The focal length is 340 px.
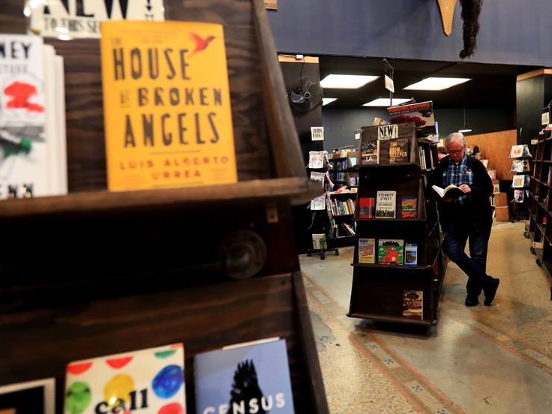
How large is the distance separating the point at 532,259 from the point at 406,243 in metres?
3.39

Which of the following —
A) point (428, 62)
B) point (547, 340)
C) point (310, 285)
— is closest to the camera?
point (547, 340)

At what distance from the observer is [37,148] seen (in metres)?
0.52

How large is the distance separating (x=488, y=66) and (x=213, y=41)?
6.96 meters

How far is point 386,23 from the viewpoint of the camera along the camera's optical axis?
5122mm

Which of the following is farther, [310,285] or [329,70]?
[329,70]

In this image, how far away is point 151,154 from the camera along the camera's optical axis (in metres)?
0.56

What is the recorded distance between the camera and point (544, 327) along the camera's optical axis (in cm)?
298

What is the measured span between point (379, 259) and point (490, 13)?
530 cm

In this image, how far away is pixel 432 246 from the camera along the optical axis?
3.34m

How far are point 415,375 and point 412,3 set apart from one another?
517cm

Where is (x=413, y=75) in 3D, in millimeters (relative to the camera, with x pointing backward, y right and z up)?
(-6820, 2685, 2580)

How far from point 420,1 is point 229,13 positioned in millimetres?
5724

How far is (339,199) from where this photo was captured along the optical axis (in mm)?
6657

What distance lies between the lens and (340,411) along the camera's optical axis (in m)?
2.04

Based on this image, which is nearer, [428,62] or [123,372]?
[123,372]

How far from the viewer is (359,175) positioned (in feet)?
9.90

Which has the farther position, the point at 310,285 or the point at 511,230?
the point at 511,230

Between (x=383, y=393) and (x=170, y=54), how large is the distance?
7.59ft

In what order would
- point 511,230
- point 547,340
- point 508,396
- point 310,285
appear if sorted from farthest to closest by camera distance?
point 511,230
point 310,285
point 547,340
point 508,396

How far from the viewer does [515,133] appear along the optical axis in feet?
26.5

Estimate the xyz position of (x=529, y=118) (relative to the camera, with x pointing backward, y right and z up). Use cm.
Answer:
(-682, 489, 170)

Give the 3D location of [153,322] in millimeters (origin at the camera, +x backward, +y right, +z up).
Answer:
(-646, -233, -219)
